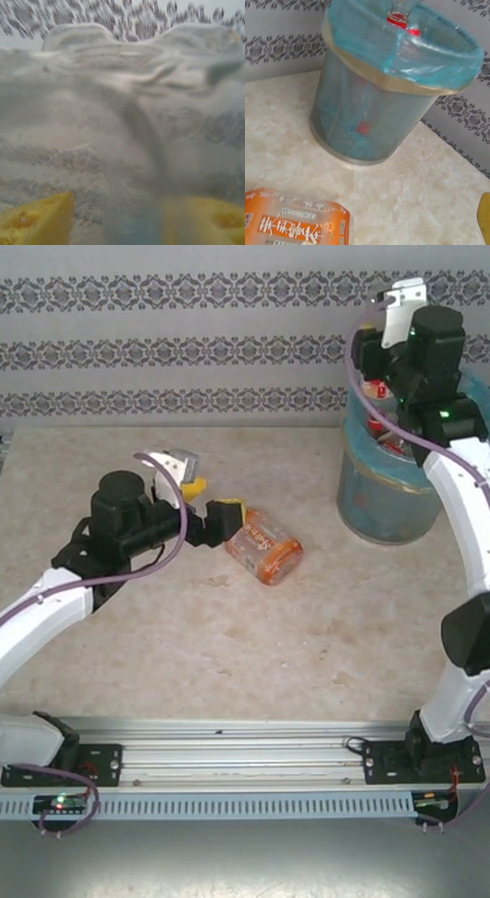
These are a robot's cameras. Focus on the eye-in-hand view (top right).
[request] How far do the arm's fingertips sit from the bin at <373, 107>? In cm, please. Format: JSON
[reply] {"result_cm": 31.7}
